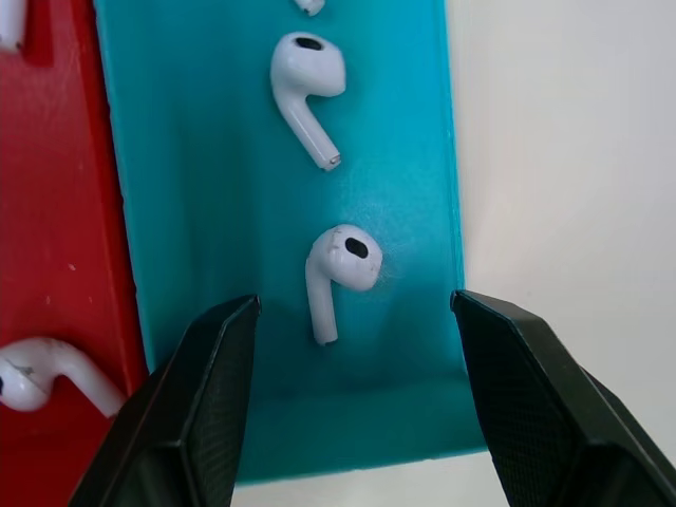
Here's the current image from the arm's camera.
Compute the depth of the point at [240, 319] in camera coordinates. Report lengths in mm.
Looks like 86 millimetres.
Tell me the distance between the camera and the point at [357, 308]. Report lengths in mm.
It's about 111 millimetres away.
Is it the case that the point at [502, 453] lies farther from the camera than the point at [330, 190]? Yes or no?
no
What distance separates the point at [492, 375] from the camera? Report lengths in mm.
Close to 78 millimetres.
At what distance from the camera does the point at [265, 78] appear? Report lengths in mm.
The camera is 105 millimetres from the point at [265, 78].
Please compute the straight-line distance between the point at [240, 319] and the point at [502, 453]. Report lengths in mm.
56 millimetres
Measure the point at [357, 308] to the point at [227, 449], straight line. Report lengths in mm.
About 51 millimetres, straight-line.
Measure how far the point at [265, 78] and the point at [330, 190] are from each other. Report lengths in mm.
Roughly 32 millimetres in a straight line.
